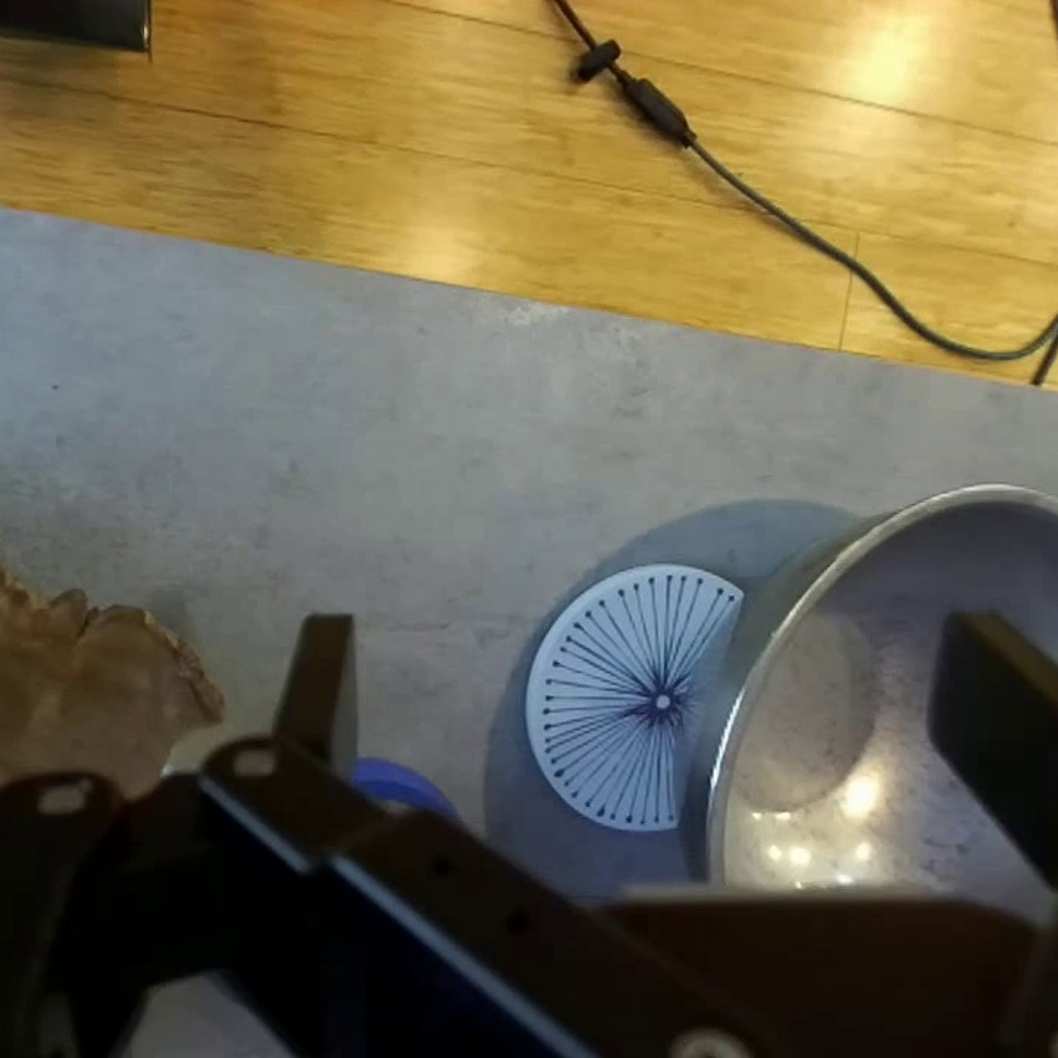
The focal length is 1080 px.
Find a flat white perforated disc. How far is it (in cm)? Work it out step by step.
Pixel: (628, 697)
Endpoints: (581, 814), (659, 562)
Span in pixels = sqrt((659 - 581)**2 + (814 - 562)**2) = 264 px
Physical span ~ 10.0 cm
Depth = focal length * physical span / span in pixels = 1080 * 10.0 / 264 = 40.9 cm
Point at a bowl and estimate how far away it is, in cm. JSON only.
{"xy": [907, 663], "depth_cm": 43.7}
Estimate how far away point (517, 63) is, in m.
1.144
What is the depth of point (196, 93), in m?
1.075
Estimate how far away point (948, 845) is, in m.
0.441
